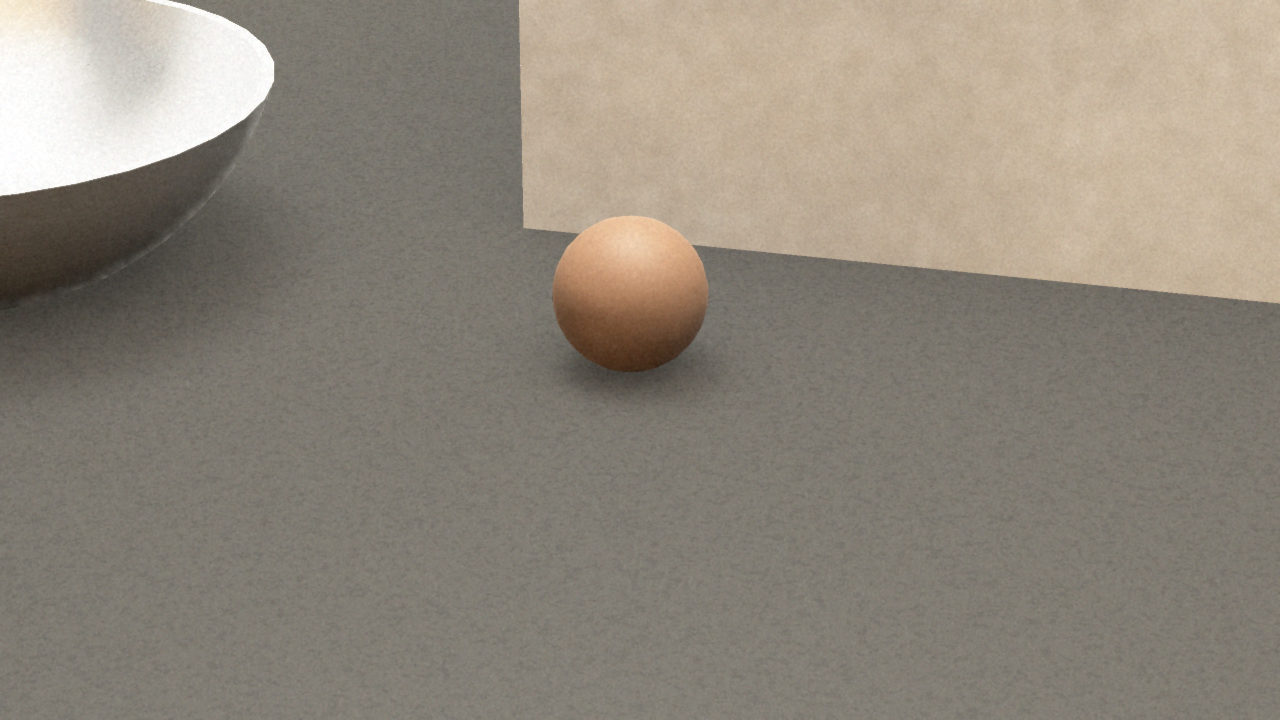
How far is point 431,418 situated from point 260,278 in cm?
9.3

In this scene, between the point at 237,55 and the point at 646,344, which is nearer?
the point at 646,344

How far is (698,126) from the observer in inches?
29.15

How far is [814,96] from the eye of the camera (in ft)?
2.391

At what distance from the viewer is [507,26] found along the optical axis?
91.4cm

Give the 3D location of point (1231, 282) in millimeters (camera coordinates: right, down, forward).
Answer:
(147, -19, 721)

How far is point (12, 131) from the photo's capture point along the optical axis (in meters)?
0.791

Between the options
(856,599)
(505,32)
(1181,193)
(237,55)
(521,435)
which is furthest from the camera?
(505,32)

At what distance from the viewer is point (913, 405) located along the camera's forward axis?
2.195 ft

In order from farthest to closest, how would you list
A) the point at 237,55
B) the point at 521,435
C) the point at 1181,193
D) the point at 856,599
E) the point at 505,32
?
the point at 505,32
the point at 237,55
the point at 1181,193
the point at 521,435
the point at 856,599

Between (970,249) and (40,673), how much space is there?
279 mm

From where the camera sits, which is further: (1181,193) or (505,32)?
(505,32)

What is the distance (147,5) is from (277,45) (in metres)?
0.112

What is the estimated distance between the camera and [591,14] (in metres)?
0.735

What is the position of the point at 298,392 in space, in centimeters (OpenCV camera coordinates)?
(-7.9, 0.8, 67.6)

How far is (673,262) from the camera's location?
0.667 m

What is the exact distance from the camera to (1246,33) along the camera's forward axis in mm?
694

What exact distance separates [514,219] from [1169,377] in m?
0.185

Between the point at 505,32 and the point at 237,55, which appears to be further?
the point at 505,32

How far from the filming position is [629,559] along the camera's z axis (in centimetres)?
60.4

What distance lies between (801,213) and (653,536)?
15.5 centimetres

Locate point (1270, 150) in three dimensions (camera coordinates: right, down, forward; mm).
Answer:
(153, -51, 705)

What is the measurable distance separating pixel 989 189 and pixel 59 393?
23.4cm
